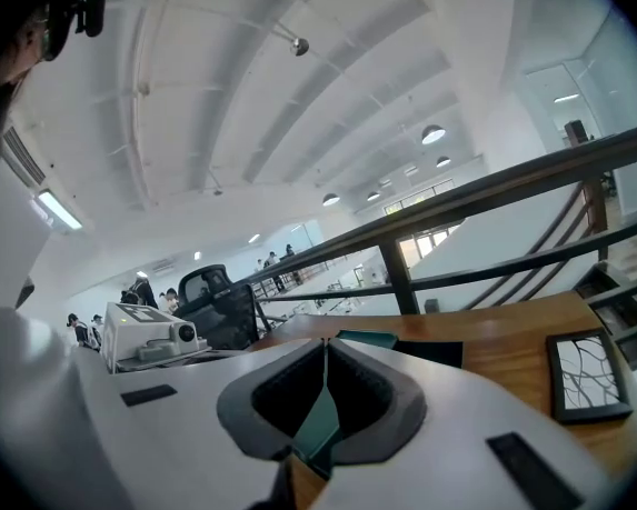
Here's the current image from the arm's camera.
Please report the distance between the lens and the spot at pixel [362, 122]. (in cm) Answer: about 324.8 centimeters
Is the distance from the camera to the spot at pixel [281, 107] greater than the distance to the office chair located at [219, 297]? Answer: yes
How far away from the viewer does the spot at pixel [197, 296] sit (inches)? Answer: about 28.0 inches
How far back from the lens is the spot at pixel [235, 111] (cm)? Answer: about 217.3 centimeters
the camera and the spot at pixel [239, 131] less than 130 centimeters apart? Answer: no
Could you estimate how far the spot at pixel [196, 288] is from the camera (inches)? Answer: about 28.6 inches
